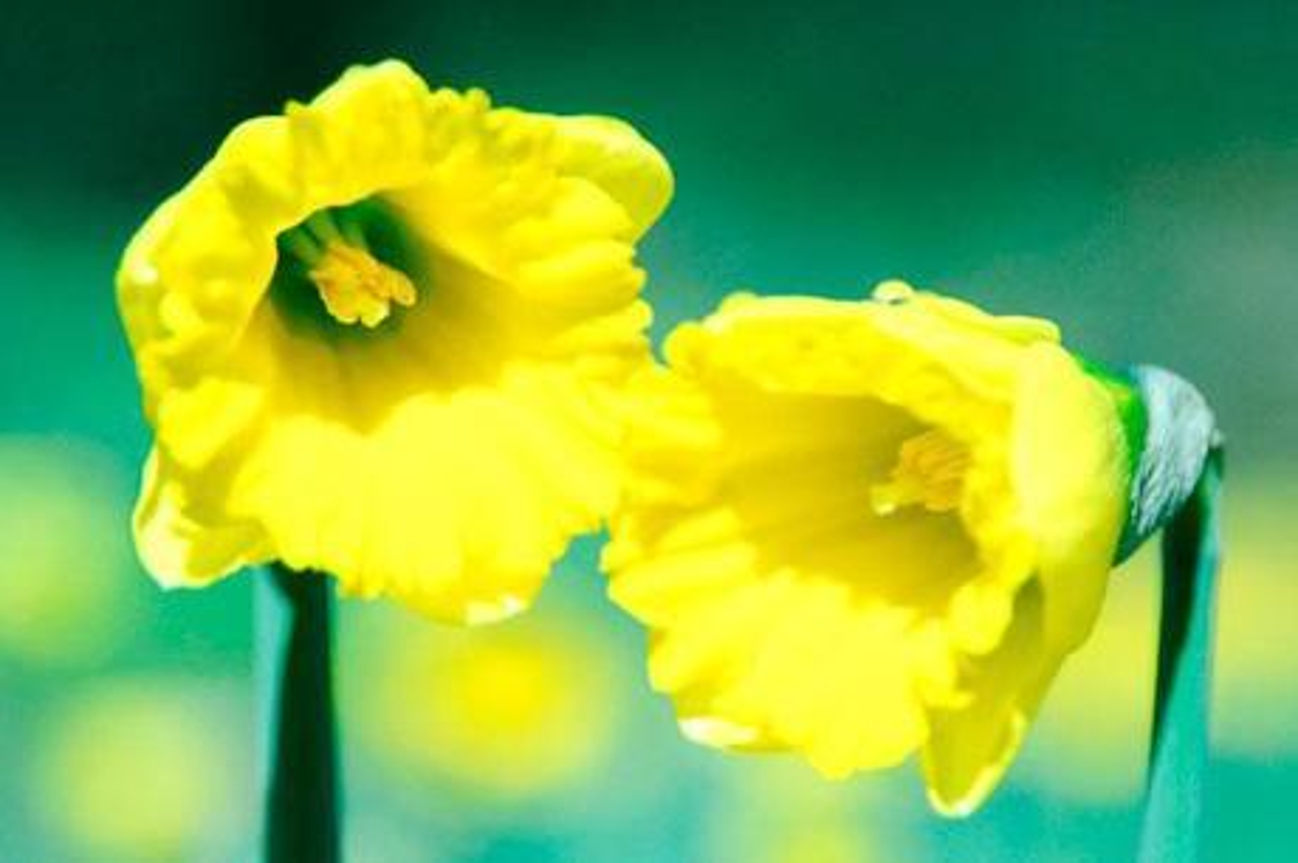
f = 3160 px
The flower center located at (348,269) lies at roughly 274mm from the camera.
